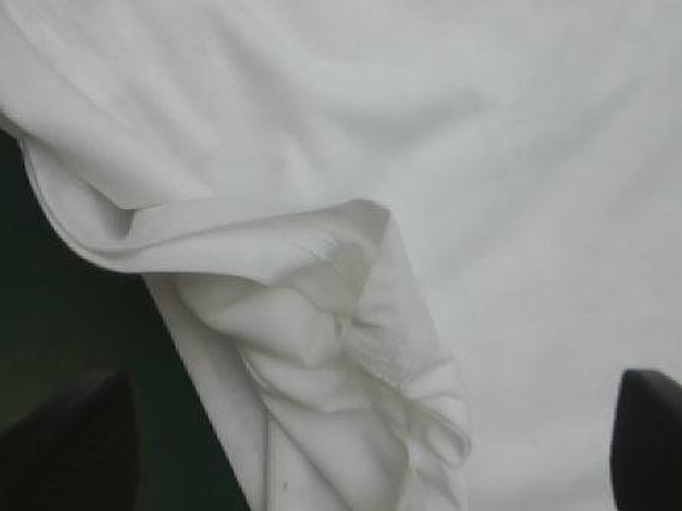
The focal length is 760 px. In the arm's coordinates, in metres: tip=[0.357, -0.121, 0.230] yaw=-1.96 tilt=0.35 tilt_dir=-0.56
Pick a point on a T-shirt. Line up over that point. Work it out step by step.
T-shirt: pixel (436, 162)
Where the gripper would land: (353, 304)
Offset right in the picture ≈ 0.031 m
Offset up in the picture ≈ 0.049 m
Picture right, in the arm's axes = (cos(yaw), sin(yaw)) = (cos(-1.96), sin(-1.96)) = (-0.379, -0.925)
Picture up, in the arm's axes = (-sin(yaw), cos(yaw)) = (0.925, -0.379)
Move = offset right * picture right + offset up * picture up = 0.031 * (-0.379, -0.925) + 0.049 * (0.925, -0.379) = (0.034, -0.047) m
Goal = tip + move = (0.357, -0.121) + (0.034, -0.047) = (0.391, -0.168) m
Distance to move = sqrt(0.034^2 + (-0.047)^2) = 0.058 m
Lined up to begin with (within 0.02 m)? 0.058 >= 0.02, so no
